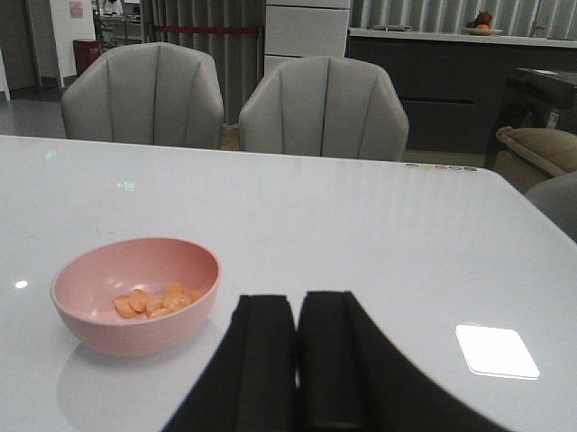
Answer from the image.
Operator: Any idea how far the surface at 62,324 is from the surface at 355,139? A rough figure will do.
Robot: Best guess: 1.02 metres.
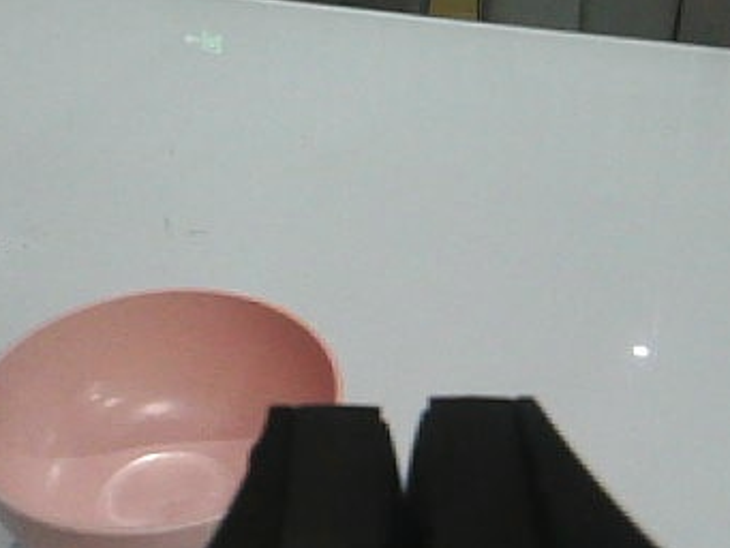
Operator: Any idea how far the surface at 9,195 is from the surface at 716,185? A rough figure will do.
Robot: Best guess: 0.43 metres.
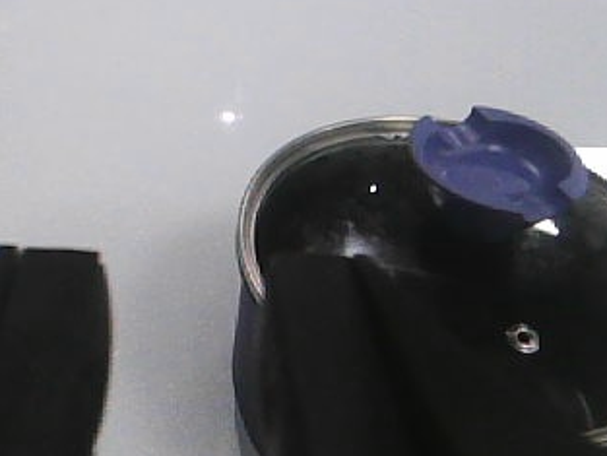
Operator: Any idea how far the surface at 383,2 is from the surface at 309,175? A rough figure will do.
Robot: Best guess: 0.33 metres.
